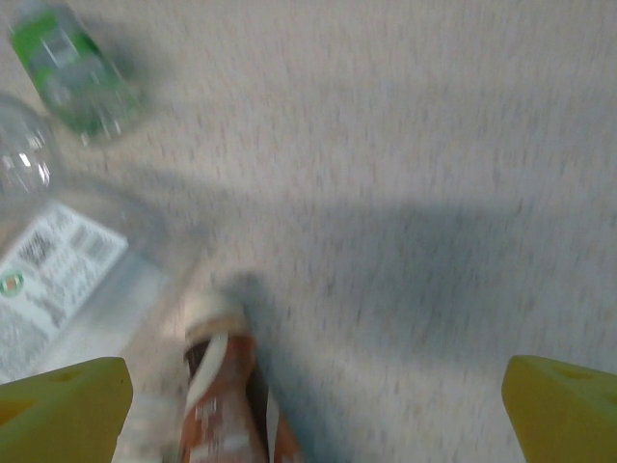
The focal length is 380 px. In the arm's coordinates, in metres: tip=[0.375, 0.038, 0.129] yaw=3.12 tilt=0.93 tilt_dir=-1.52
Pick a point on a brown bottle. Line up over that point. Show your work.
Brown bottle: at (228, 394)
Going straight down, the gripper lands at: (339, 402)
Gap right in the picture ≈ -0.047 m
Gap up in the picture ≈ 0.002 m
Picture right, in the arm's axes = (cos(yaw), sin(yaw)) = (cos(3.12), sin(3.12)) = (-1.000, 0.022)
Picture up, in the arm's axes = (-sin(yaw), cos(yaw)) = (-0.022, -1.000)
Move = gap right × picture right + gap up × picture up = -0.047 × (-1.000, 0.022) + 0.002 × (-0.022, -1.000) = (0.047, -0.003) m
Goal = tip + move = (0.375, 0.038) + (0.047, -0.003) = (0.422, 0.035) m
Distance to move = √(0.047² + (-0.003)²) = 0.047 m
Lined up before moving (within 0.02 m)? 0.047 ≥ 0.02, so no
